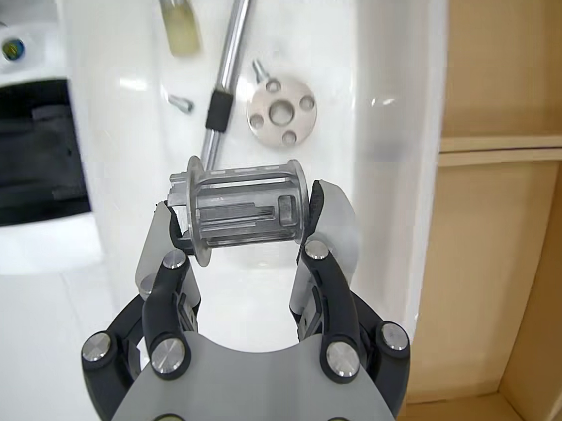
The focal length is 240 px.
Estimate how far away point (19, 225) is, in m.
0.493
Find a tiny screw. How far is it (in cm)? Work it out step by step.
Position in the image: (181, 102)
Edges: (168, 96), (193, 109)
Size in pixels = √((193 - 168)² + (109 - 96)²) = 28 px
Real size ≈ 2.4 cm
Depth = focal length · real size / size in pixels = 240 · 2.4 / 28 = 20.6 cm
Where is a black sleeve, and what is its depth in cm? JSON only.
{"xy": [220, 110], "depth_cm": 20.0}
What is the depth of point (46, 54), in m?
0.444
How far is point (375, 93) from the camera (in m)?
0.204
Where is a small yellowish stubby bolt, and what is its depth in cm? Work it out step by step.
Position in the image: (179, 24)
Edges: (162, 18), (193, 11)
Size in pixels = √((193 - 162)² + (18 - 11)²) = 32 px
Real size ≈ 2.5 cm
Depth = focal length · real size / size in pixels = 240 · 2.5 / 32 = 18.8 cm
